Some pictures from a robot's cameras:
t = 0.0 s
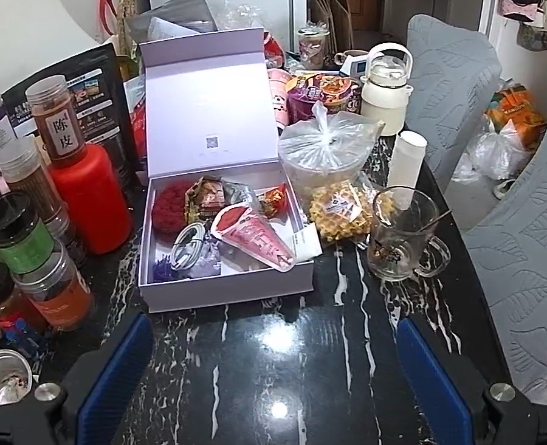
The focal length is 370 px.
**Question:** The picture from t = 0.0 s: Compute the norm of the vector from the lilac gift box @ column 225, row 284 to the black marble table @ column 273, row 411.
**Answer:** 6.6 inches

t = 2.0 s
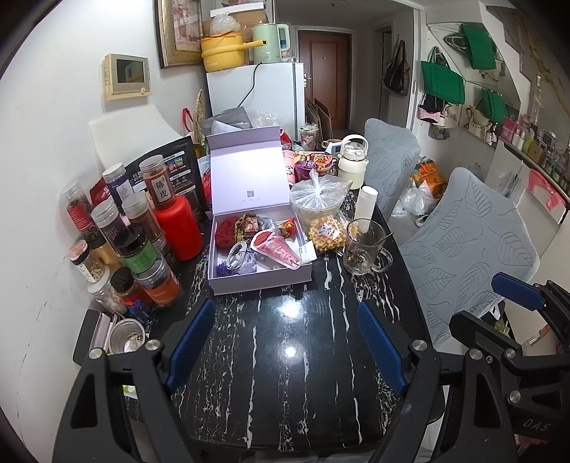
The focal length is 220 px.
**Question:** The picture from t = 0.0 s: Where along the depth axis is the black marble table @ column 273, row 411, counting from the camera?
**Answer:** 14.9 inches

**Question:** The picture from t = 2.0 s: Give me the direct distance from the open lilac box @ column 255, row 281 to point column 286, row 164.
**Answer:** 17.7 inches

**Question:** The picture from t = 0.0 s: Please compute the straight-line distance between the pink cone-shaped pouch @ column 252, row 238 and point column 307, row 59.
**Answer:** 26.3 inches

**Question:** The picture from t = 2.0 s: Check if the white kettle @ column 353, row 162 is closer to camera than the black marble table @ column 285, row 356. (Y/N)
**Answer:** N

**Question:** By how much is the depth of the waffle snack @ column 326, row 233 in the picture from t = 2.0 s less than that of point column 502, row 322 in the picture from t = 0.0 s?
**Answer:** 3.2 inches

